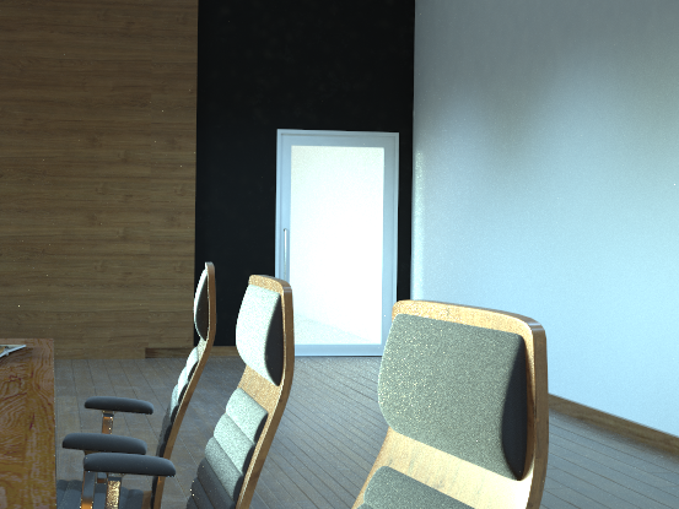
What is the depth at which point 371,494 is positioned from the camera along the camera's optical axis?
1.69 meters

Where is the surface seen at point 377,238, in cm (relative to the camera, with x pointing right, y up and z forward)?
(36, 16, 1062)

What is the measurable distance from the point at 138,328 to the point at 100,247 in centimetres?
83

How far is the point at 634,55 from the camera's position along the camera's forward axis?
676cm

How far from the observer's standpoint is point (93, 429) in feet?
21.1

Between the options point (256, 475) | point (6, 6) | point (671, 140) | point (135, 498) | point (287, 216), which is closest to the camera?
point (256, 475)

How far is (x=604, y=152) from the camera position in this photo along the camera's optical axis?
709cm

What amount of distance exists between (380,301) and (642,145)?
4.36 metres

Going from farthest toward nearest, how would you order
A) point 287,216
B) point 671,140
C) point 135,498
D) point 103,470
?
point 287,216 > point 671,140 > point 135,498 > point 103,470

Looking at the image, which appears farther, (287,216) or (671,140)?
(287,216)

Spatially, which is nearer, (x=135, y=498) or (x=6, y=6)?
(x=135, y=498)

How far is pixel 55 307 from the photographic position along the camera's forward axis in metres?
9.71

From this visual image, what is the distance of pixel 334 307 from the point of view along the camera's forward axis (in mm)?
10519

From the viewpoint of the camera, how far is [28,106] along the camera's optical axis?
959 cm

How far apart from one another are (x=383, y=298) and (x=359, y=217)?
82 centimetres

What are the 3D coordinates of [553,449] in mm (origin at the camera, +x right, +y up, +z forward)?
(1192, -1097, 6299)

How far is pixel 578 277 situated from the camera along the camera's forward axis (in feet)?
24.3

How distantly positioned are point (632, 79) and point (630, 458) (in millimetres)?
2267

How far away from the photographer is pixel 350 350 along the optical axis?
34.6 feet

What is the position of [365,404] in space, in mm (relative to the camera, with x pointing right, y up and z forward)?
(175, -1048, 7693)

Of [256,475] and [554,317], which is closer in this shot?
[256,475]

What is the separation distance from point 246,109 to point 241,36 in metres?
0.70

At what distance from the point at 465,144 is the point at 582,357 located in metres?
2.61
